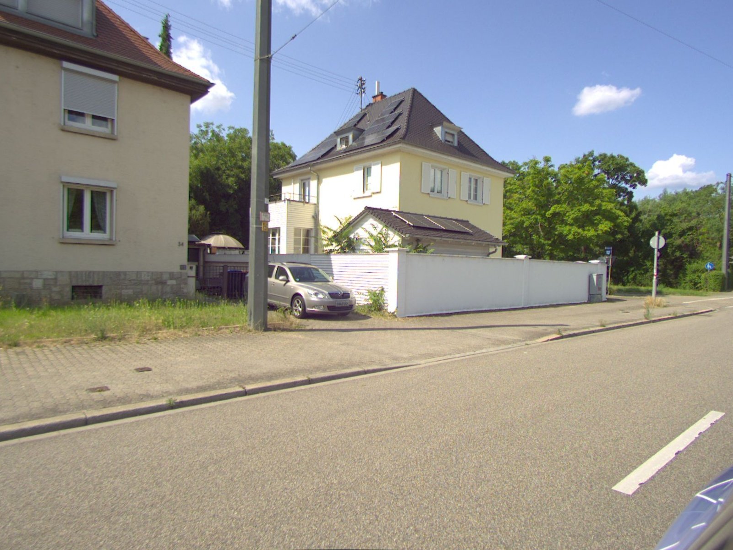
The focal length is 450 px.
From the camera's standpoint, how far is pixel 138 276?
13708 mm

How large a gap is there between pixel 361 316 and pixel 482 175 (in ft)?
51.2

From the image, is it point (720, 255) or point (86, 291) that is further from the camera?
point (720, 255)

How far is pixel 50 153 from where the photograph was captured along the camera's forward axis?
39.5 ft

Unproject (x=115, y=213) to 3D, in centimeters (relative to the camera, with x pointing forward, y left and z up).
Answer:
(1322, 749, 176)

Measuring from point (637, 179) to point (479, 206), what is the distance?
31.4 m

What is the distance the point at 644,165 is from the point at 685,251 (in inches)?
374

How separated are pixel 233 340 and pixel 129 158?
8221 millimetres

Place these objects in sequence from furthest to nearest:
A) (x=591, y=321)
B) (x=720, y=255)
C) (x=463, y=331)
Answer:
(x=720, y=255)
(x=591, y=321)
(x=463, y=331)

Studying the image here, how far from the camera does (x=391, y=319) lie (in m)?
12.8

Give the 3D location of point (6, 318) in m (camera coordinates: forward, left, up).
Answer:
(8.71, 7.15, -0.83)

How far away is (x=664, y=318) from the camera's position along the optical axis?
16.4 meters

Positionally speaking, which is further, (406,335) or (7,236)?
(7,236)

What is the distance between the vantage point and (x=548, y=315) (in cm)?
1499

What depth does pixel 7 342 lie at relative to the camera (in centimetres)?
713

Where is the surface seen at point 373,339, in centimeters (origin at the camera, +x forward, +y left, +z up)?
(951, -14, -129)

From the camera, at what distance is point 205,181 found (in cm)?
3453

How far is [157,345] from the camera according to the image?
772cm

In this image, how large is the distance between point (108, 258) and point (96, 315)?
13.9 feet

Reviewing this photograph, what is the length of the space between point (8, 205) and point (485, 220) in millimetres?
21839

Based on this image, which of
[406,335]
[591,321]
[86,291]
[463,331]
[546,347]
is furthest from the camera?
[591,321]

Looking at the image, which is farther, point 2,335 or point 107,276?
point 107,276

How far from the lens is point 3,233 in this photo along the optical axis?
1142cm
